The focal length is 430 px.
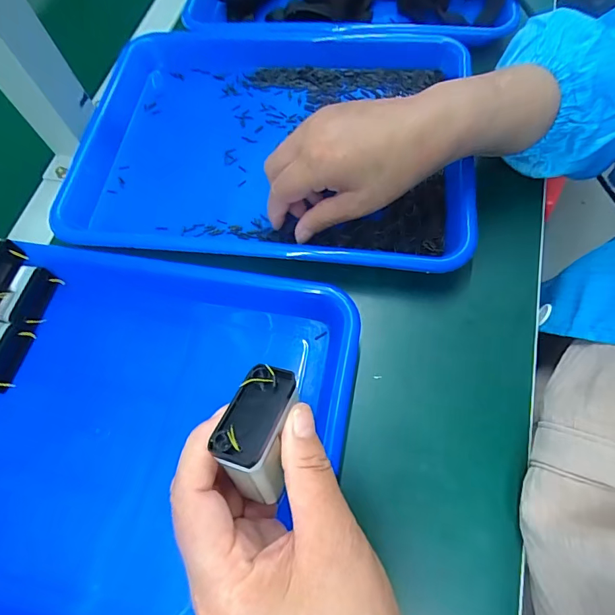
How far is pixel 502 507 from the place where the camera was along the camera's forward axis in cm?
26.6

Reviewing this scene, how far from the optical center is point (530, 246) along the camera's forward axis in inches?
12.94

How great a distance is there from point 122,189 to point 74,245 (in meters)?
0.08

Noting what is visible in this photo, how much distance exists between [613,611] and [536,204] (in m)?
0.27

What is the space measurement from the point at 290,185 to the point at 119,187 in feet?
0.60

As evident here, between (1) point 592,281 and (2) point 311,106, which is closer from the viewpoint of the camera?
(1) point 592,281

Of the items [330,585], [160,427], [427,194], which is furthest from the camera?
[427,194]

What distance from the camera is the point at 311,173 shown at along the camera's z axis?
0.28 metres

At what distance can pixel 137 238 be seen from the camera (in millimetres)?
328

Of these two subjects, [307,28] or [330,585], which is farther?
[307,28]

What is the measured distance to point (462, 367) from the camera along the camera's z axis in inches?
11.62

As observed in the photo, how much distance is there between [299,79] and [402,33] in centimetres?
10.4

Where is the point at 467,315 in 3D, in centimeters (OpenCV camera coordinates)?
(11.7, 0.6, 31.0)

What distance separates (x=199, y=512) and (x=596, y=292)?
0.28 metres

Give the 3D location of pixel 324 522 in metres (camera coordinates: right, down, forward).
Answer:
(0.007, 0.086, 0.169)

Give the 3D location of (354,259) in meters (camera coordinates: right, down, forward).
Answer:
(0.033, -0.034, 0.304)

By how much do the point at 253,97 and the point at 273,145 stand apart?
7.2cm

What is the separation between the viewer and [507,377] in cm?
28.8

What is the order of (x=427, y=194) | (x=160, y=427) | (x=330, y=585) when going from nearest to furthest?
(x=330, y=585), (x=160, y=427), (x=427, y=194)

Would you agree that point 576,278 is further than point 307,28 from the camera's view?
No

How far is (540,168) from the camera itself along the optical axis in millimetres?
327

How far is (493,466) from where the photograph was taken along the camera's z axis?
274mm

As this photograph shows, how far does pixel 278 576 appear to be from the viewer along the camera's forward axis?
160 millimetres
